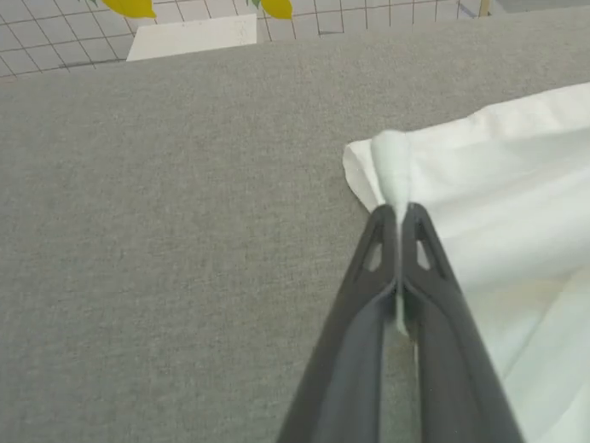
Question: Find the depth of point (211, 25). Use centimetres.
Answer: 81.0 centimetres

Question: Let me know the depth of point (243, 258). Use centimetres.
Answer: 22.1 centimetres

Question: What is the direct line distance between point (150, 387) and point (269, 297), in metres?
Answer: 0.059 metres

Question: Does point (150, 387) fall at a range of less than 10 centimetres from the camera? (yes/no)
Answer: No

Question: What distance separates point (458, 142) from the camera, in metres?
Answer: 0.219 metres

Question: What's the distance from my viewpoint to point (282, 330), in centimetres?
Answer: 19.5 centimetres

